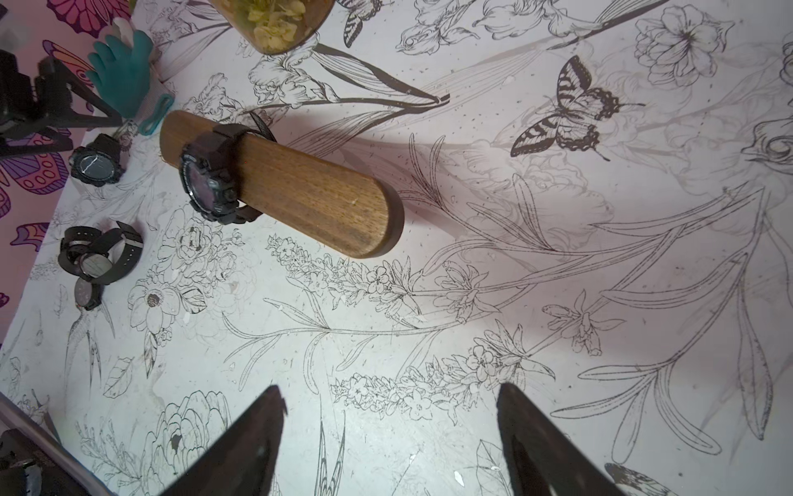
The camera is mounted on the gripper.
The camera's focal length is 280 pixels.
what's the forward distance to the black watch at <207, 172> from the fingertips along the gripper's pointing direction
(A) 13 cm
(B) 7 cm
A
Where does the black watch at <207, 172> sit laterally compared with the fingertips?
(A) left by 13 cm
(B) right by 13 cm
A
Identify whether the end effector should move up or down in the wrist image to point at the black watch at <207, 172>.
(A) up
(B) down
A
